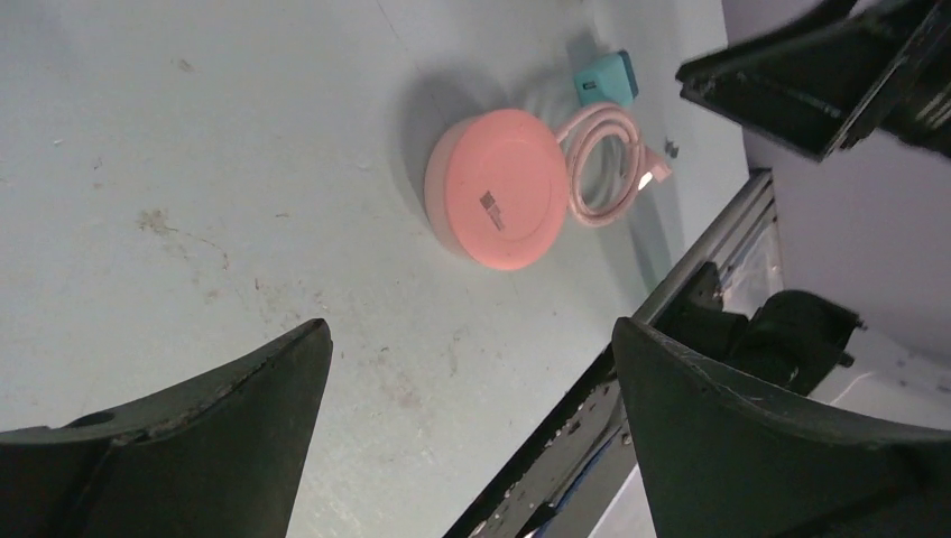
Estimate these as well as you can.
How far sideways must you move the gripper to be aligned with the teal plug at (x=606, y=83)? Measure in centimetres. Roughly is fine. It's 10 cm to the right.
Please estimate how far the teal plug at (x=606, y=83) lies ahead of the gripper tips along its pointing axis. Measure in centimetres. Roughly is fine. About 27 cm along the axis.
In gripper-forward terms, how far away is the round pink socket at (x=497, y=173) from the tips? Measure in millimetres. 153 mm more.
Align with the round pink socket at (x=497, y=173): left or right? Easy: right.
